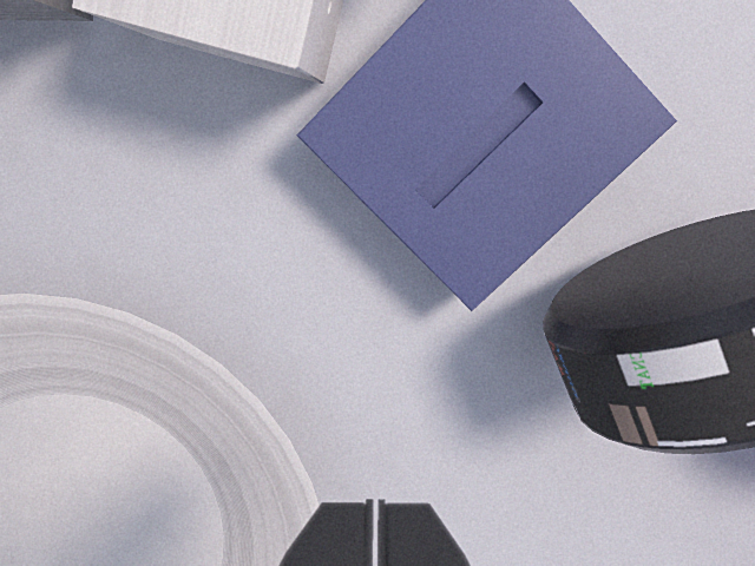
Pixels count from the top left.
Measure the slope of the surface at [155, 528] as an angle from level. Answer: about 0 deg
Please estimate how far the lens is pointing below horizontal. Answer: about 78 deg
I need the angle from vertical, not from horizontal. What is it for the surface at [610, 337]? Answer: about 26 deg
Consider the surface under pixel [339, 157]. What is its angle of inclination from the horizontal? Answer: about 0 deg
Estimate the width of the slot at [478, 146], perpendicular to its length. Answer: about 0.8 cm
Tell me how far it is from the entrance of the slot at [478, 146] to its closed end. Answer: about 0.4 cm
